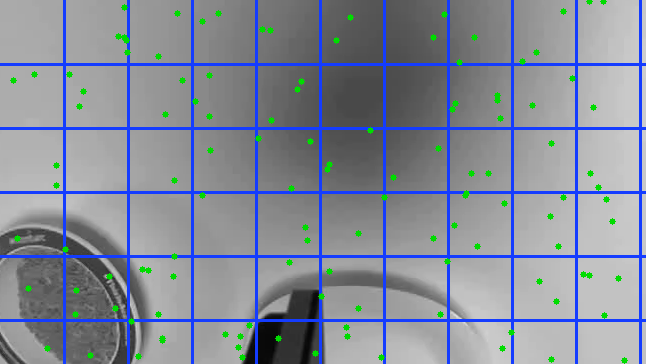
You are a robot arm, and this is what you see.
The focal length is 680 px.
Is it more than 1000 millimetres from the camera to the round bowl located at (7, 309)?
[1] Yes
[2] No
2
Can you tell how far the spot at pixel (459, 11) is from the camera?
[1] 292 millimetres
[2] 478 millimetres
2
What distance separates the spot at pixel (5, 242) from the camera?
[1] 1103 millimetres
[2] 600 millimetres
2
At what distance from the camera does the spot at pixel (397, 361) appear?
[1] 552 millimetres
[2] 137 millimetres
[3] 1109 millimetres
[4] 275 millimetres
1
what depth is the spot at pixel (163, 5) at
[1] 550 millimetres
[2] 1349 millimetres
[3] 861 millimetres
1
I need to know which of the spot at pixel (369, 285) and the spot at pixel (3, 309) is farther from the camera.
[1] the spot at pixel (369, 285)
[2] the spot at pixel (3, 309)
2
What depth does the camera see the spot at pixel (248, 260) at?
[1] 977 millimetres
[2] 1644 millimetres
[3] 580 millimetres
3
